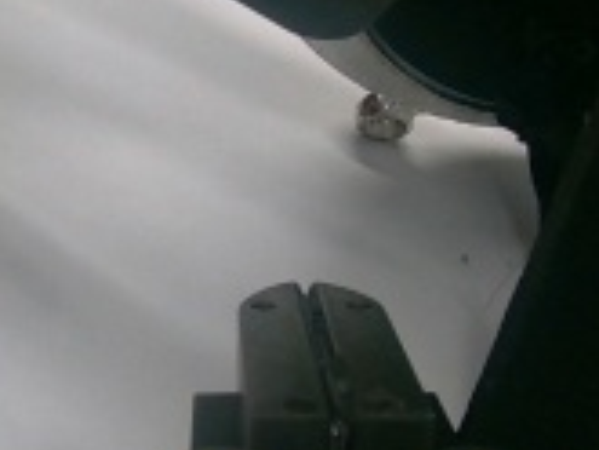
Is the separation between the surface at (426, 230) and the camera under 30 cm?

Yes.

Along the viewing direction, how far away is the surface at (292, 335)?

Approx. 9.2 cm.

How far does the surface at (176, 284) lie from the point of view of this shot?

Approx. 14.5 cm.

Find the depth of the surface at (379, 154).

Approx. 17.3 cm.

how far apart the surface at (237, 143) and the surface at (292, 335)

Approx. 8.7 cm.

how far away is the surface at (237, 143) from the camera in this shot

Approx. 17.2 cm.

